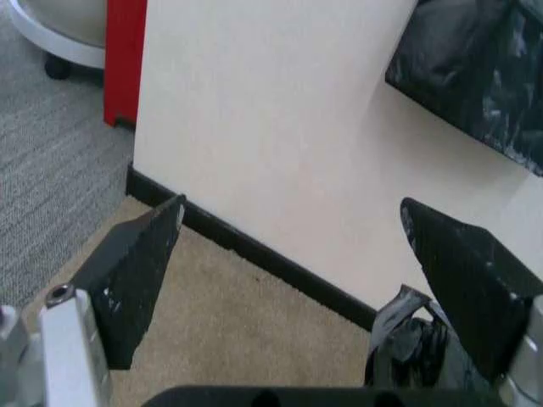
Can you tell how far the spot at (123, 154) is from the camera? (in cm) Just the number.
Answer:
66.9
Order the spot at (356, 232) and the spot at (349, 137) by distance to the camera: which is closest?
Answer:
spot at (349, 137)
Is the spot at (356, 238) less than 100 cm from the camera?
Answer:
yes
